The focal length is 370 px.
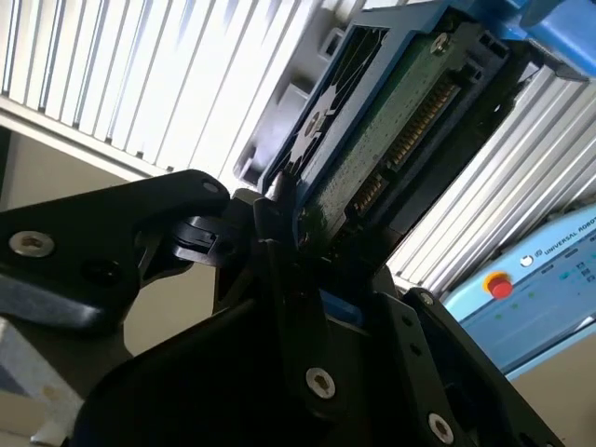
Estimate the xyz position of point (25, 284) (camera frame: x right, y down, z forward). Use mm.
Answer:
(-45, 10, 61)

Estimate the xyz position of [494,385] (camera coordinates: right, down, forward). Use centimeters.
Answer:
(5.0, 4.1, 9.2)

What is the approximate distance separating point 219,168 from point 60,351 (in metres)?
0.430

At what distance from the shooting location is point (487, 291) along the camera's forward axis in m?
0.517

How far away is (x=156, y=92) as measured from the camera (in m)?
0.432

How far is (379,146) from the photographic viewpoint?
106mm

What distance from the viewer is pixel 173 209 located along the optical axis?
0.315 ft

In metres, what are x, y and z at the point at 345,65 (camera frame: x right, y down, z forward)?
(0.021, -0.069, 0.162)

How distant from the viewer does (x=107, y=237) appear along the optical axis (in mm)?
77

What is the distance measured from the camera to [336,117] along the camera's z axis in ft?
0.458

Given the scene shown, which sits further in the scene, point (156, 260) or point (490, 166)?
point (490, 166)

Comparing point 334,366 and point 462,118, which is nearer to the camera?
point 334,366

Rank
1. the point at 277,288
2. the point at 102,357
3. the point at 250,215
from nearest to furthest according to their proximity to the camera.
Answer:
1. the point at 102,357
2. the point at 277,288
3. the point at 250,215

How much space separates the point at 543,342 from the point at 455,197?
0.292 m

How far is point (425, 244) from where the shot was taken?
1.721ft

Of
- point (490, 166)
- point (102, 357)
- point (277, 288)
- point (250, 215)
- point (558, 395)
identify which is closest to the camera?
point (102, 357)

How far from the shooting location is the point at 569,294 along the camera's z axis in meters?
0.528

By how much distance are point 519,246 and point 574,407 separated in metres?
2.290

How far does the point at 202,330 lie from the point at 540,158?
20.27 inches

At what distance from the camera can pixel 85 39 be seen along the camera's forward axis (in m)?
0.405

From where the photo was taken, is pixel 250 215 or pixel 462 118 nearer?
pixel 462 118

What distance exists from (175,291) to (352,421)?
1728mm
